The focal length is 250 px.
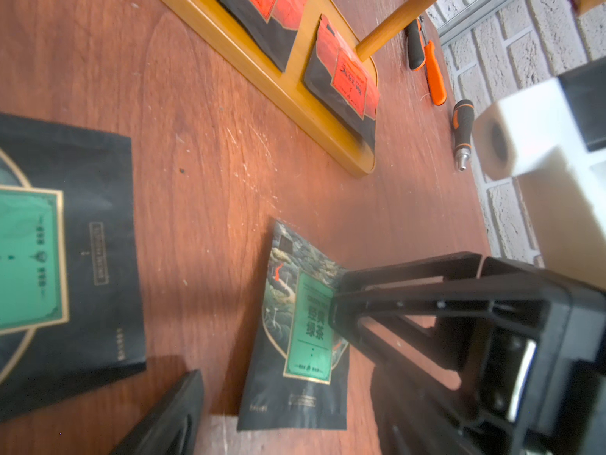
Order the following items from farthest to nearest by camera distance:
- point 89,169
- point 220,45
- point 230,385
point 220,45
point 230,385
point 89,169

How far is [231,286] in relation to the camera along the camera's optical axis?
0.378 feet

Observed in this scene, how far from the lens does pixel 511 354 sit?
98 millimetres

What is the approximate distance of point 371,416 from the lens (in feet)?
0.544

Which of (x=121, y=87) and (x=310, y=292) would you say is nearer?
(x=121, y=87)

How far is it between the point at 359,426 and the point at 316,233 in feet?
0.375

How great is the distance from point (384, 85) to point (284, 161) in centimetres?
21.6

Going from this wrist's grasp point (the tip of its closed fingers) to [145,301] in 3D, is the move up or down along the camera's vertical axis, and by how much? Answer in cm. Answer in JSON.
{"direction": "up", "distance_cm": 2.8}

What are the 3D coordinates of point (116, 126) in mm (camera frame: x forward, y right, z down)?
(95, -72, -36)

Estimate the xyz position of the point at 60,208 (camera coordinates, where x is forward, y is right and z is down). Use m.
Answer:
(0.075, -0.076, -0.006)

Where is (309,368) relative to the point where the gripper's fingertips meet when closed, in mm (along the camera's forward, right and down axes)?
(37, 9, 16)

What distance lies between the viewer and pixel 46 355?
0.066m

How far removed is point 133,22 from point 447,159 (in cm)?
45.6

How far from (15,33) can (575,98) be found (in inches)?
8.49

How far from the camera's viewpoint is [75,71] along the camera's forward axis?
0.089 metres

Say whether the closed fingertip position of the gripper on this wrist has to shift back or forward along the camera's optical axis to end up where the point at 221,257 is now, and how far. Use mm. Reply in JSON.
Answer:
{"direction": "forward", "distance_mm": 21}

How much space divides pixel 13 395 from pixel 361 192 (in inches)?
8.40

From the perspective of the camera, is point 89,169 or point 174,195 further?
point 174,195

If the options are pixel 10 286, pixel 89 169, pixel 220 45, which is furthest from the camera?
pixel 220 45

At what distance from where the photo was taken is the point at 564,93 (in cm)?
12.0

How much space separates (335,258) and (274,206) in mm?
57

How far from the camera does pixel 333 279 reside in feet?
0.529

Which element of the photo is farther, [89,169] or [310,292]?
[310,292]

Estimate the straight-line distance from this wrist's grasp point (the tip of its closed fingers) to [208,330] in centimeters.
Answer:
3.8

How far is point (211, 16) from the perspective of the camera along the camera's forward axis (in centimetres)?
12.8

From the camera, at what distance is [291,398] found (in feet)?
0.393

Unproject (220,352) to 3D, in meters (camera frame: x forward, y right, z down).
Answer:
(0.105, -0.035, 0.050)
